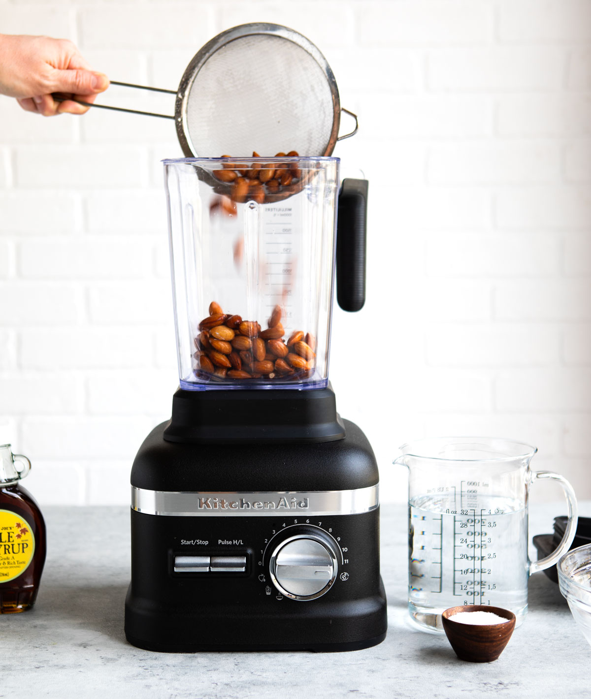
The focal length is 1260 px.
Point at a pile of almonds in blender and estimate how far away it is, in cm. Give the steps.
Location: (251, 349)
Edge pixels: (194, 342), (314, 357)
Size in the image = √((314 - 194)² + (357 - 342)²) = 121 px
True size ≈ 10.3 cm
Depth = focal length × true size / size in the image = 1260 × 10.3 / 121 = 107.3 cm
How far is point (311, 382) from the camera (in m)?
1.08
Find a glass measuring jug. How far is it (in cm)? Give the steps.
Location: (472, 525)
Edge pixels: (441, 631), (479, 438)
Size in the image = √((479 - 441)² + (631 - 438)²) = 197 px
True size ≈ 16.2 cm
Depth = focal length × true size / size in the image = 1260 × 16.2 / 197 = 103.6 cm
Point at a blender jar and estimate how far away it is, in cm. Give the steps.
Location: (251, 270)
Edge pixels: (251, 159), (254, 387)
Size in the image = √((254 - 251)² + (387 - 159)²) = 228 px
True size ≈ 19.6 cm
Depth = focal length × true size / size in the image = 1260 × 19.6 / 228 = 108.3 cm
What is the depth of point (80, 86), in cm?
121.3
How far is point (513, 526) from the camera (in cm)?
103.1
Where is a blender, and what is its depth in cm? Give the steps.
Location: (258, 423)
Edge pixels: (251, 647), (265, 161)
Size in the image = √((265 - 251)² + (647 - 161)²) = 486 px
True size ≈ 39.8 cm
Depth = focal length × true size / size in the image = 1260 × 39.8 / 486 = 103.2 cm
